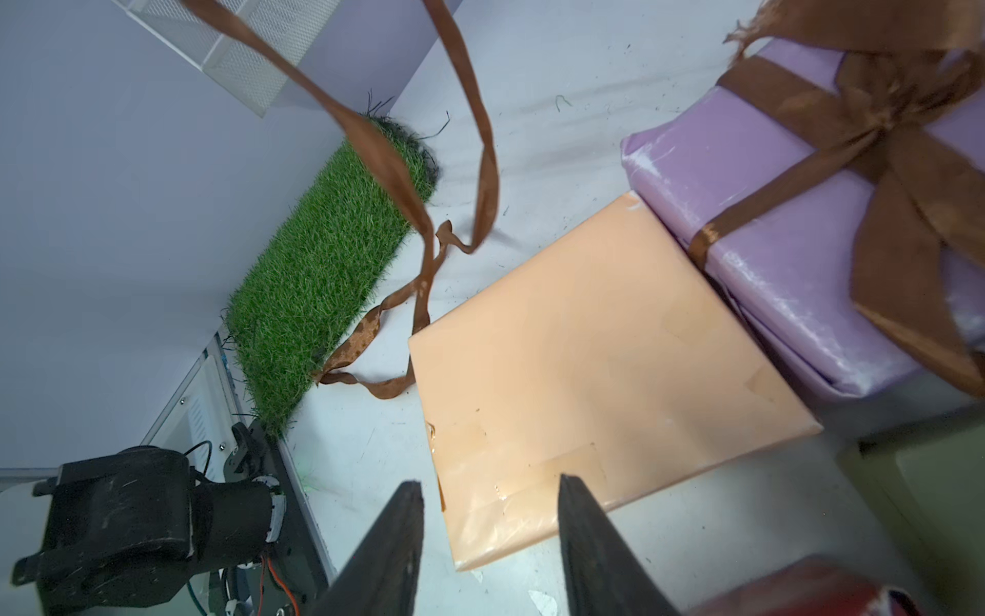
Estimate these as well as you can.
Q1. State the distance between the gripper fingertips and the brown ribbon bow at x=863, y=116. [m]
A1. Estimated at 0.183 m.

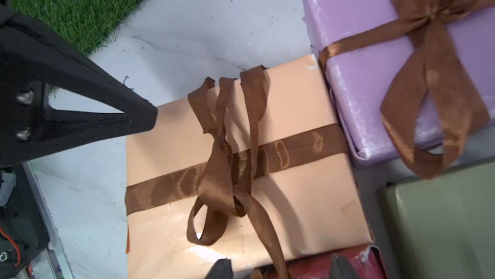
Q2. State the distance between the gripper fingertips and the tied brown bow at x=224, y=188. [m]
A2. Estimated at 0.060 m.

